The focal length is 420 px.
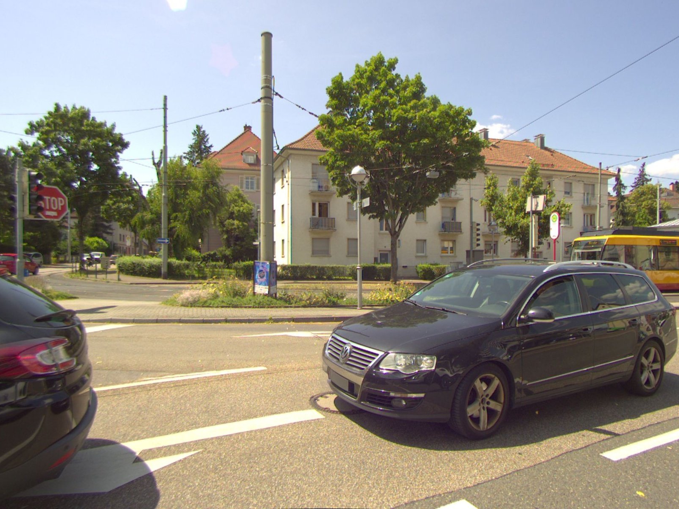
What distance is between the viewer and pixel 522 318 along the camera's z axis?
3.98 m

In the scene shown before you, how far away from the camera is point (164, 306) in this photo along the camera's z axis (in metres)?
10.5

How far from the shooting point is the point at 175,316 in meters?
9.25

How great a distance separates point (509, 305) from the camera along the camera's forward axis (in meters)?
3.94

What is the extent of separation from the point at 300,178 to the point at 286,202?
7.23 feet

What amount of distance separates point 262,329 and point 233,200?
37726 mm

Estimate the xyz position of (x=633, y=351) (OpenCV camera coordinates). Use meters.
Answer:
(3.40, 1.08, 4.93)

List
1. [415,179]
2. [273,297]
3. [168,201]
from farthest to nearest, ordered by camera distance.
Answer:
1. [168,201]
2. [415,179]
3. [273,297]

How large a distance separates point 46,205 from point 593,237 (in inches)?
946

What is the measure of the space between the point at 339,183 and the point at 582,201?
108 ft

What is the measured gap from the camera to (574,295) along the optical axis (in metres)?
4.44

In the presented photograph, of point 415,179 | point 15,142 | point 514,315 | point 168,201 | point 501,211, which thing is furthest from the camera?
point 15,142

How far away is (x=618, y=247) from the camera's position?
21912 millimetres

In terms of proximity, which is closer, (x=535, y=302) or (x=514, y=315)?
(x=514, y=315)

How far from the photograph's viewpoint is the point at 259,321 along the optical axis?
31.1 feet

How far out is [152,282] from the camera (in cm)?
2318

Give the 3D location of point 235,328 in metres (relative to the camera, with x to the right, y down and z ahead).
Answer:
(-2.13, 1.44, 8.43)

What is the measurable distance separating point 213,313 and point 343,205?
25.9 metres

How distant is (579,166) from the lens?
43.7 metres

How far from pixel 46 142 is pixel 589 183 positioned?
50.7 metres

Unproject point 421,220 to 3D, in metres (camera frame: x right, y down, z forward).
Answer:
(7.19, -2.88, 37.18)

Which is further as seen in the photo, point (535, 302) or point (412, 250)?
point (412, 250)

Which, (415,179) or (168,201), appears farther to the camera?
(168,201)
